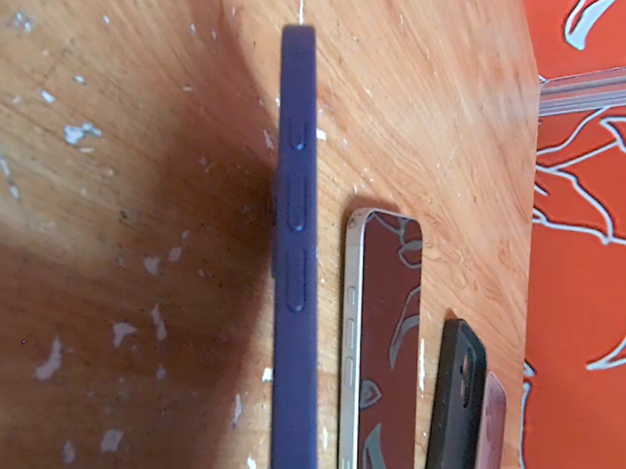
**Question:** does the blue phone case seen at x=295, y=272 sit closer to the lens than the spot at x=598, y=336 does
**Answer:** yes

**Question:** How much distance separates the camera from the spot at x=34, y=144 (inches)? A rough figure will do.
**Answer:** 4 inches

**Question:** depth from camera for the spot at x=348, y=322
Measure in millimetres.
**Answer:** 207 millimetres

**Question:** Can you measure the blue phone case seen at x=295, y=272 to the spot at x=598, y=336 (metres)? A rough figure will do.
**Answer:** 0.69 metres

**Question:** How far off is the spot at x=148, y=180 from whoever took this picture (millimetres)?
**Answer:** 123 millimetres

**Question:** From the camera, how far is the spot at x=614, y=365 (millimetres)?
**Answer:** 655 millimetres

